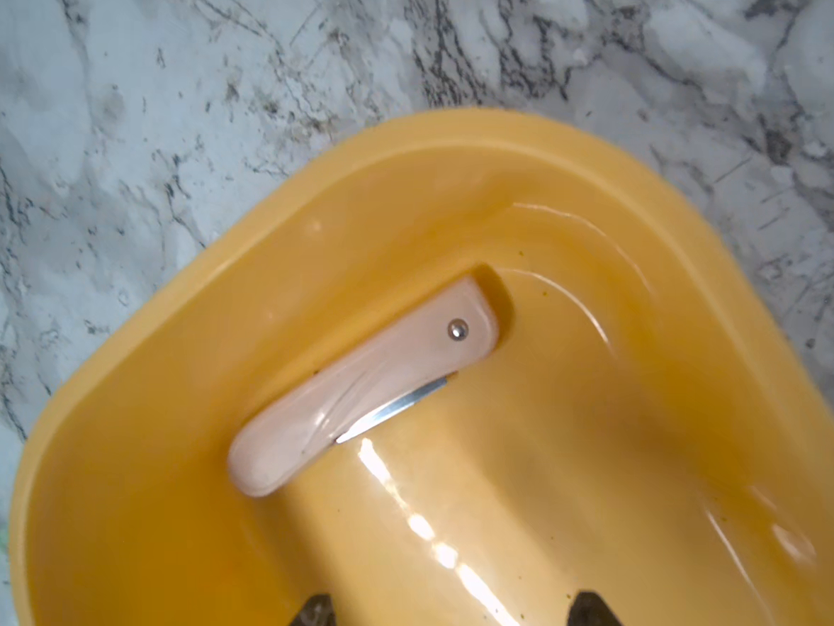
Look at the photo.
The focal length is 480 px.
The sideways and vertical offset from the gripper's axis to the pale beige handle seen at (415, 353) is 8 millimetres left and 26 millimetres up.
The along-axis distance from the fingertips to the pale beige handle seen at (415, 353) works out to 61 millimetres.
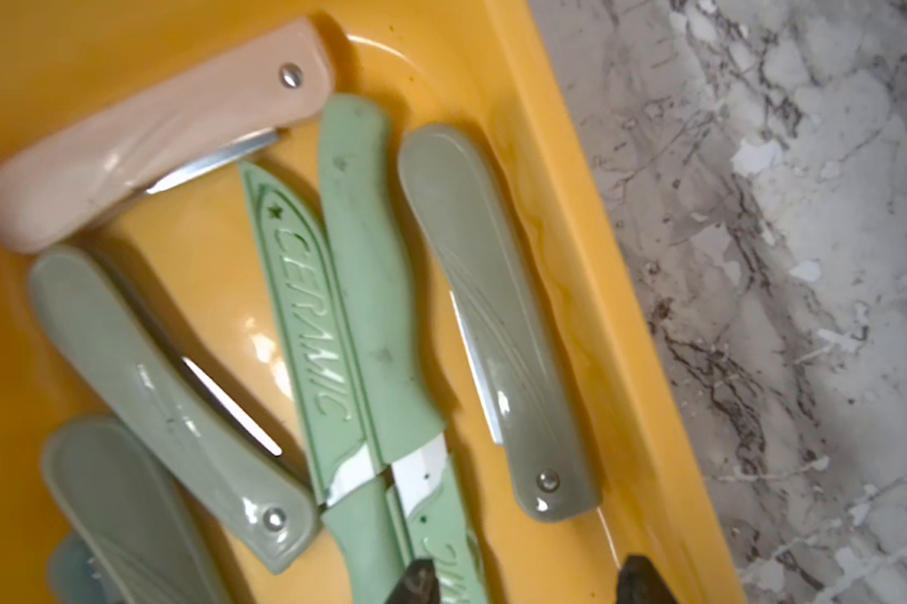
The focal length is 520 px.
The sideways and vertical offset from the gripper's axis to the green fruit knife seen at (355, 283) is 39 millimetres left and 36 millimetres up.
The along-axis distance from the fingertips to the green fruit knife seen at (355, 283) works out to 48 millimetres.
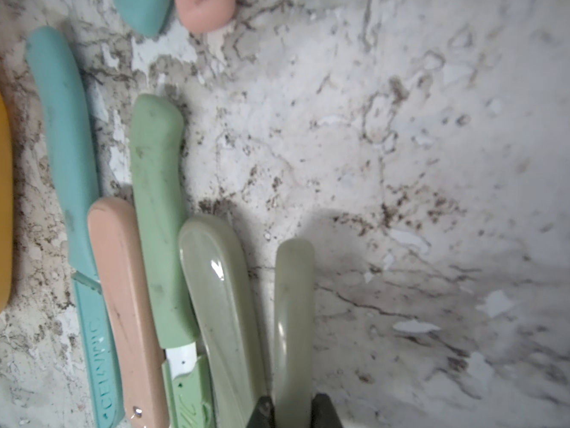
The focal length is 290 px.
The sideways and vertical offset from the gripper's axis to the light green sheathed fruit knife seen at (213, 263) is 24 millimetres left and 42 millimetres up.
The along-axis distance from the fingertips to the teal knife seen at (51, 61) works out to 57 millimetres.
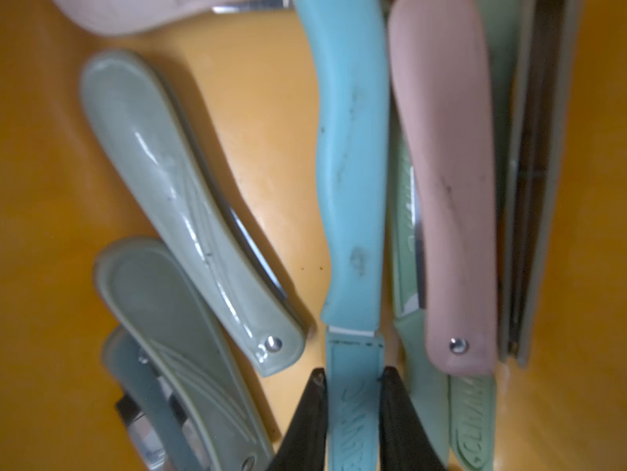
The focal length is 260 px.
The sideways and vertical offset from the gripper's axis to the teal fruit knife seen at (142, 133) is 54 millimetres left and 79 millimetres up.
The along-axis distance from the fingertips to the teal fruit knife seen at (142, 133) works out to 9 millimetres.
